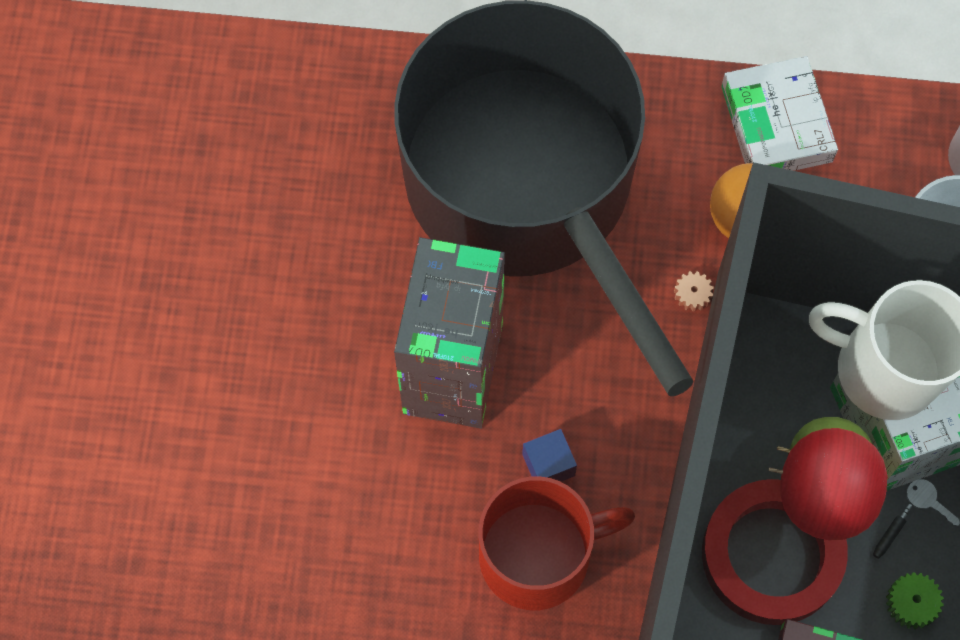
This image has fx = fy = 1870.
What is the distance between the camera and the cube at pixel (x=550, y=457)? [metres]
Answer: about 1.48 m
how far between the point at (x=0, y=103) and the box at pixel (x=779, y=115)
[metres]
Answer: about 0.67 m
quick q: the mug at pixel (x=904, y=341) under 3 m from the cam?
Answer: yes
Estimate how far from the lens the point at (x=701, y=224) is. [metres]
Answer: about 1.58 m
